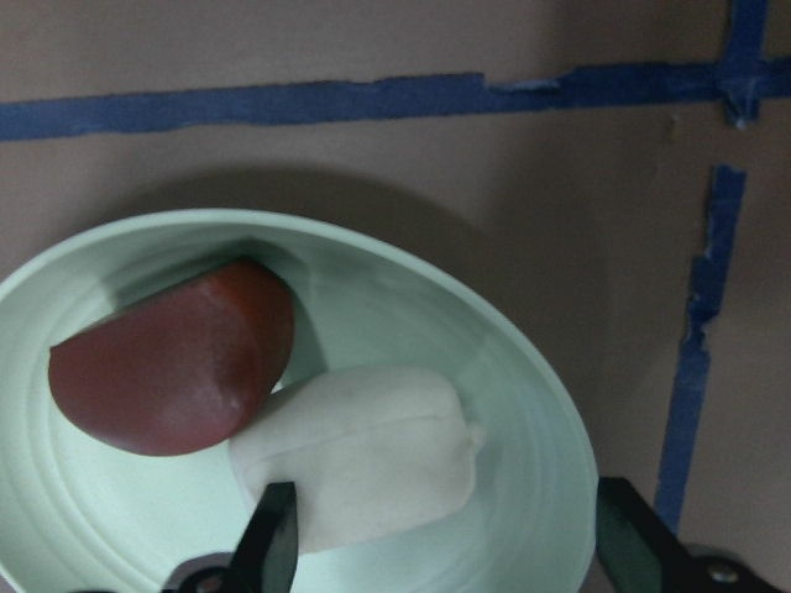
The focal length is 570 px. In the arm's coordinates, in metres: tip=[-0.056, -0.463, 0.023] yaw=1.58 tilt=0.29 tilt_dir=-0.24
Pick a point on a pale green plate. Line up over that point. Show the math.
Pale green plate: pixel (97, 515)
Where the gripper would land: (443, 504)
Offset right in the picture ≈ -0.122 m
Offset up in the picture ≈ -0.031 m
Picture right, in the arm's axes = (cos(yaw), sin(yaw)) = (cos(1.58), sin(1.58)) = (-0.009, 1.000)
Picture up, in the arm's axes = (-sin(yaw), cos(yaw)) = (-1.000, -0.009)
Move = offset right · picture right + offset up · picture up = -0.122 · (-0.009, 1.000) + (-0.031) · (-1.000, -0.009) = (0.032, -0.122) m
New position = tip + move = (-0.056, -0.463) + (0.032, -0.122) = (-0.024, -0.585) m
Length of the move = √(0.032² + (-0.122)²) = 0.126 m
Lined up before moving (within 0.02 m)? 0.126 ≥ 0.02, so no
